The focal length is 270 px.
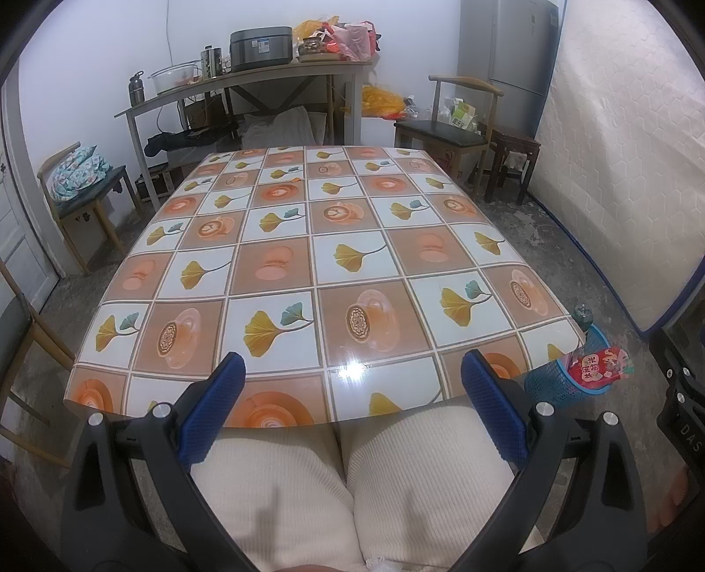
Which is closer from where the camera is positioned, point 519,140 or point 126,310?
point 126,310

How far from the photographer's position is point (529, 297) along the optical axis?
10.88 inches

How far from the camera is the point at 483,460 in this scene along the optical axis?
16.9 centimetres

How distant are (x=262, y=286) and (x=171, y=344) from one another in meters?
0.119

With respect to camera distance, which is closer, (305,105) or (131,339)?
(131,339)

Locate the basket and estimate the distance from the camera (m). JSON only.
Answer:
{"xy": [551, 383], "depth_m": 0.507}

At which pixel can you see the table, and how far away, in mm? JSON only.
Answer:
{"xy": [309, 247], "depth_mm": 335}

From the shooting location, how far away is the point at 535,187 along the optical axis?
1.472 m

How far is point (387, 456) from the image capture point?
0.190 meters

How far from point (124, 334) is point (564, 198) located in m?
1.903

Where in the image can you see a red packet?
[599, 368]

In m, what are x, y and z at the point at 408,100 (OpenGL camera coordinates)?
(0.445, 1.452, -1.813)

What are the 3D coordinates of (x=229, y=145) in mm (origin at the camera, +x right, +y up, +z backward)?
(-665, 722, -1210)

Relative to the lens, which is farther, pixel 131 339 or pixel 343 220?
pixel 343 220

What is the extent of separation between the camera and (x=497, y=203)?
4.683 feet

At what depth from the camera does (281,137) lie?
1.342m

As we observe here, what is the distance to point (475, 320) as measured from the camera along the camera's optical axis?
253mm

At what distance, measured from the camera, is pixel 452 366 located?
220 millimetres

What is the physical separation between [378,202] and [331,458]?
1.194 ft

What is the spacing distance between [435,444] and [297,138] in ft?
5.255
